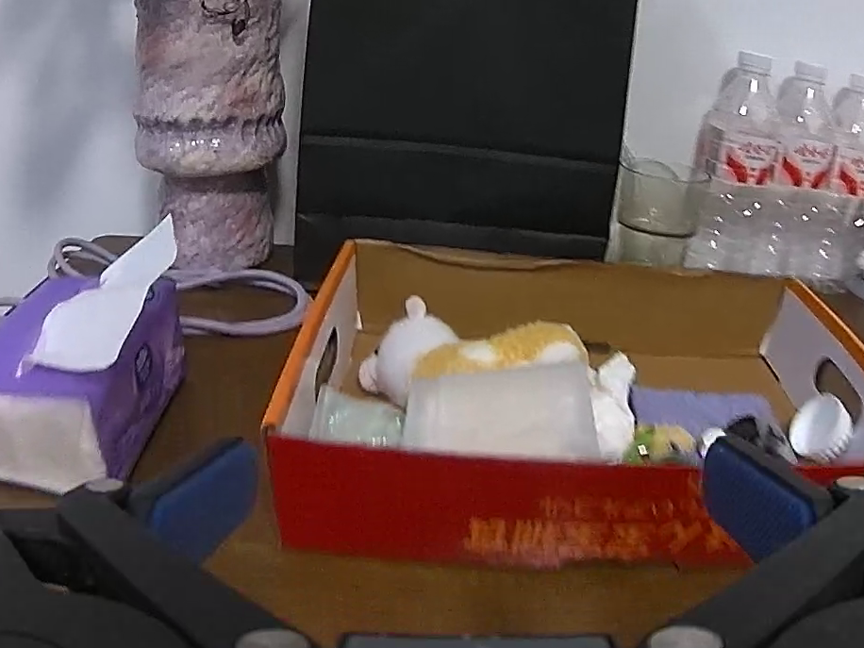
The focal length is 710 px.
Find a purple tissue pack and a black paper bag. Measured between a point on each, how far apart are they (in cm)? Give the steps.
Purple tissue pack: at (32, 425), depth ≈ 28.8 cm
Black paper bag: at (467, 46), depth ≈ 51.8 cm
Difference across the image ≈ 32.2 cm
Depth difference = 51.8 - 28.8 = 23.0 cm
Distance = √(difference across the image² + depth difference²) = √(32.2² + 23.0²) = 39.6 cm
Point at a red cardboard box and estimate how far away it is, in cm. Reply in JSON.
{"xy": [687, 327], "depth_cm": 50.6}
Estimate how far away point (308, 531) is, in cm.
29.8
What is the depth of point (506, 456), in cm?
27.7
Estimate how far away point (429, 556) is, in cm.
30.3
